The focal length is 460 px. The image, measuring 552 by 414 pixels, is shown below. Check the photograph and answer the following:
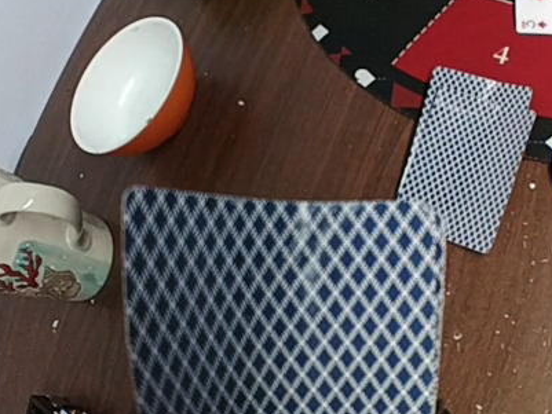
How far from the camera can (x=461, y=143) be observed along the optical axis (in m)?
0.25

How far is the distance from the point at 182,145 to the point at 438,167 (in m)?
0.20

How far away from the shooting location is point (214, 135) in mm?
344

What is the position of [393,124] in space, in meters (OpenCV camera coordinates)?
(0.072, -0.051, 0.277)

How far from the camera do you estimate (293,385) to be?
0.07 metres

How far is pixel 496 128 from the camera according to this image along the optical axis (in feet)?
0.78

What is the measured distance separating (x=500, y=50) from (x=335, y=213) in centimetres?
23.9

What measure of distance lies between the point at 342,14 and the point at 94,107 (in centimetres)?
21.2

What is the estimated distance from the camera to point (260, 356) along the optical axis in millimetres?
75

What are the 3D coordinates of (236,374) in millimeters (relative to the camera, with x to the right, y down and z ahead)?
(-7, 28, 74)

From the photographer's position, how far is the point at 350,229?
78 mm

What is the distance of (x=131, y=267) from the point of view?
0.227 feet

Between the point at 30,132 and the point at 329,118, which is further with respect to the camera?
the point at 30,132

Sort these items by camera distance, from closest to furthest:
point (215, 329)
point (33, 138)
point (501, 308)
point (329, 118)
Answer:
point (215, 329), point (501, 308), point (329, 118), point (33, 138)

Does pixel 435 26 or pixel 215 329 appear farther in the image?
pixel 435 26

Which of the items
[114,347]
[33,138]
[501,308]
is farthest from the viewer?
[33,138]

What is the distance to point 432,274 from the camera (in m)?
0.08

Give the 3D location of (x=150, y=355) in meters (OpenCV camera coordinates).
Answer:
(-0.020, 0.024, 0.070)

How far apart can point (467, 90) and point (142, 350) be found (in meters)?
0.24

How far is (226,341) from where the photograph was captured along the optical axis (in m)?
0.07

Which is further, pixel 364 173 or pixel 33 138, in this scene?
pixel 33 138

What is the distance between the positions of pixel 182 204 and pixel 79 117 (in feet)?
1.05
